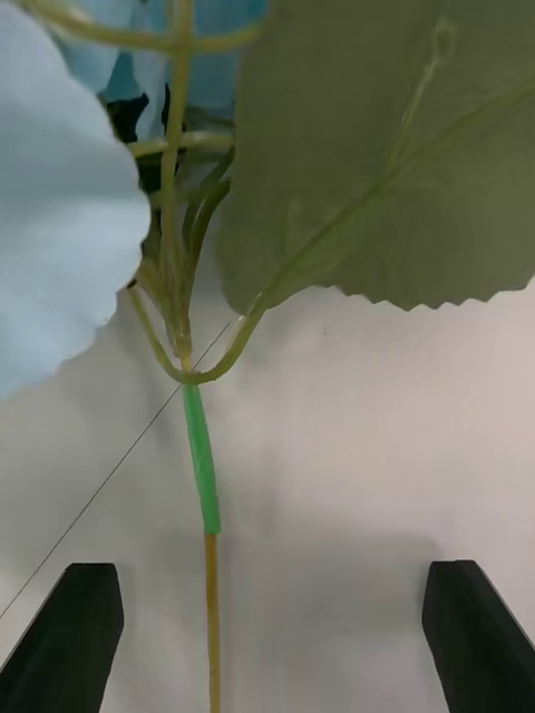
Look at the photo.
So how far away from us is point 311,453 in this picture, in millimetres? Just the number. 107
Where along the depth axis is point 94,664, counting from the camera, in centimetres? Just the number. 8.8
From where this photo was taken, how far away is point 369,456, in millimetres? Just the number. 105
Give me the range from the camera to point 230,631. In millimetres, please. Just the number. 111
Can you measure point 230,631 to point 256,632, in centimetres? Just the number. 0.7
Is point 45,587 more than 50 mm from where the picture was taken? Yes
